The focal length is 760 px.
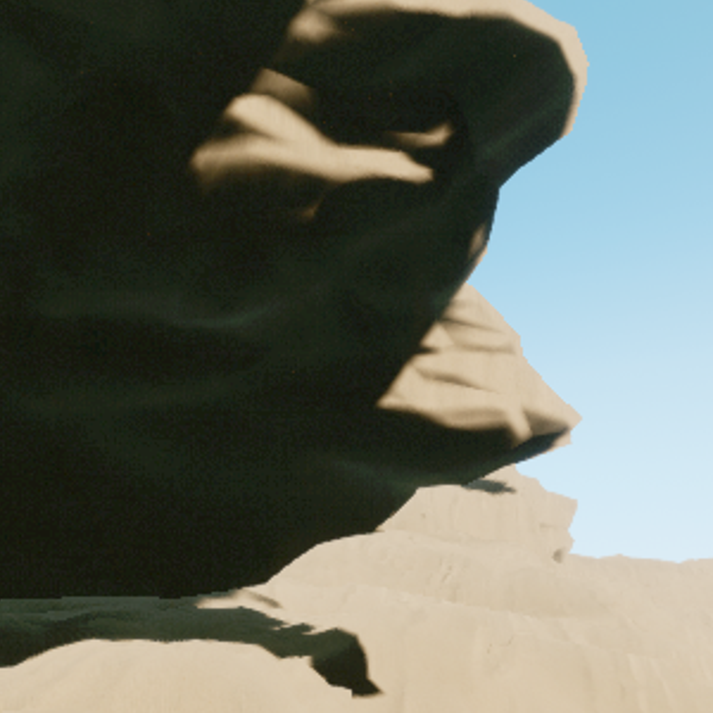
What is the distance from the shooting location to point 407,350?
34.3 ft

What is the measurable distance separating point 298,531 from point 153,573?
2350 mm

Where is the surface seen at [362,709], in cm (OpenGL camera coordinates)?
(5, -493, -1050)

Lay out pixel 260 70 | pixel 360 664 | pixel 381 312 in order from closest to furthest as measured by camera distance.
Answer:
pixel 260 70 → pixel 381 312 → pixel 360 664

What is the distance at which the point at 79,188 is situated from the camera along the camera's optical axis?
8.38 metres

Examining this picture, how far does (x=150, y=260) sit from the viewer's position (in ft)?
28.7

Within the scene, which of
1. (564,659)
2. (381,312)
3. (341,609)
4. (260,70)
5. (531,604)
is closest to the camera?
(260,70)

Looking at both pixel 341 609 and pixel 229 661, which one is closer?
pixel 229 661

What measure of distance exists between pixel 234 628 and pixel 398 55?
1035 cm

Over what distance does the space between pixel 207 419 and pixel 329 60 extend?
191 inches

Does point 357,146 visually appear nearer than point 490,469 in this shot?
Yes

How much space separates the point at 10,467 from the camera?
10.2m

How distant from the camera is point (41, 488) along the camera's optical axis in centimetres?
1043

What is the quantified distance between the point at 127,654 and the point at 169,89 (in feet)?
19.2

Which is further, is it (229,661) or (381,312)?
(381,312)

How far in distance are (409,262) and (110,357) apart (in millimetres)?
3943

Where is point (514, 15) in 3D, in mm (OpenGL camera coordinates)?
(1736, 3829, -8841)

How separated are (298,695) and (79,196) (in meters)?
6.66

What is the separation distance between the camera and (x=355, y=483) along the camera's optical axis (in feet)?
37.9

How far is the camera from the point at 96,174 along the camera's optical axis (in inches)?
326

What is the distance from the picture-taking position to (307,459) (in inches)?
432

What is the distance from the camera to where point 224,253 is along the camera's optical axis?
8629 millimetres

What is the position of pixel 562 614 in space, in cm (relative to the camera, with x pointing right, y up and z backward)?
(773, -986, -2936)
